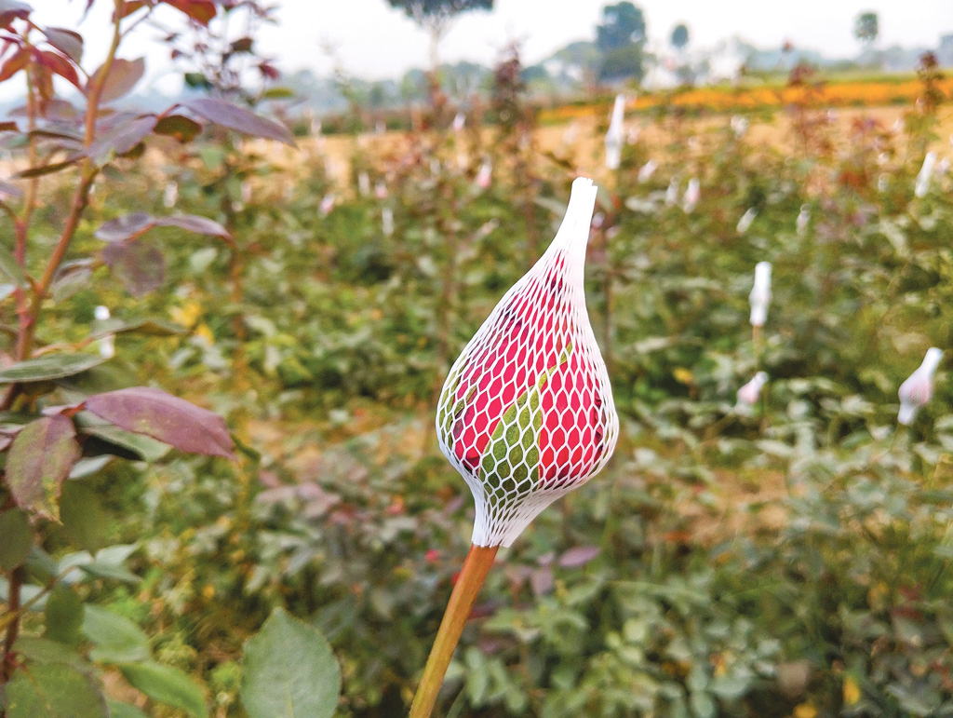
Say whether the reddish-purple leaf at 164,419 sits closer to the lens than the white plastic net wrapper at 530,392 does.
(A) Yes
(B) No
B
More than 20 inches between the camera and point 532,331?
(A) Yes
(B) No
B
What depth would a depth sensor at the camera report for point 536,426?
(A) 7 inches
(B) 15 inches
A
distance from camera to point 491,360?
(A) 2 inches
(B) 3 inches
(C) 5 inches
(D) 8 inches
D
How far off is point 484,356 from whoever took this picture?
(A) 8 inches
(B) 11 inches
A
